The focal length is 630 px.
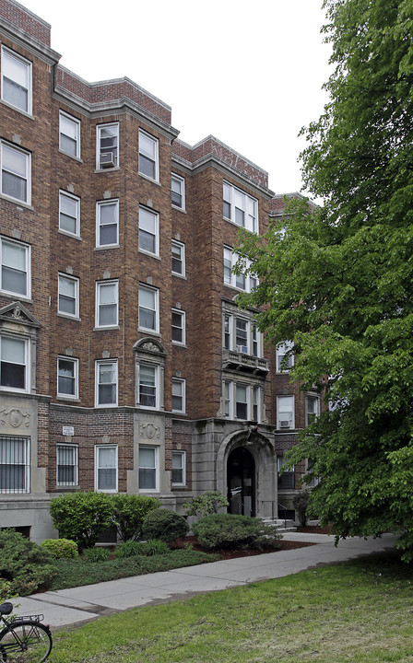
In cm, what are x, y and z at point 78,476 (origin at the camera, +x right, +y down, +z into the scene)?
(-422, 480, 2081)

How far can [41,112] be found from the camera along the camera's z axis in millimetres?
20375

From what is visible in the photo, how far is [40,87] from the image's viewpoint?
20328mm

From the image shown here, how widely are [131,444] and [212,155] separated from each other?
41.4 ft

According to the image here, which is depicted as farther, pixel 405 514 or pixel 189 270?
pixel 189 270

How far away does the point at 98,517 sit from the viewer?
17.7m

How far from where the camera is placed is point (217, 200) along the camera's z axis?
26.5m

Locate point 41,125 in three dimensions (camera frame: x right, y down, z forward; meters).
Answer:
(-5.31, -6.65, 20.34)

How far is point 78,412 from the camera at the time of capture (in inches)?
833

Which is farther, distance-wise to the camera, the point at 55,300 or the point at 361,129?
the point at 55,300

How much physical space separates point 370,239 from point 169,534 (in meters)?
9.88

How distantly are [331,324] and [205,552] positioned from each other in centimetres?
743

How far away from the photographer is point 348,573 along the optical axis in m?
13.7

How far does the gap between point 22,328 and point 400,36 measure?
1256 centimetres

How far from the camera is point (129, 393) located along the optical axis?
2141 cm

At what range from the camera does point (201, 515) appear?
76.5 feet

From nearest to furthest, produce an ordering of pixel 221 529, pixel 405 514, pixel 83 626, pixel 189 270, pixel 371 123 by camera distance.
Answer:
pixel 83 626 → pixel 405 514 → pixel 371 123 → pixel 221 529 → pixel 189 270

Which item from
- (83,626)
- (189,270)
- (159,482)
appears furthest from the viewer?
(189,270)

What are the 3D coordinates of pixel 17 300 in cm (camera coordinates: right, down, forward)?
(-560, -92, 1870)

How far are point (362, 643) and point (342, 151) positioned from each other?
34.9ft

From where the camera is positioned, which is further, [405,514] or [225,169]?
[225,169]

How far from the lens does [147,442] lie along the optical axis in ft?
71.6

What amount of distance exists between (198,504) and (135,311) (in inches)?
276
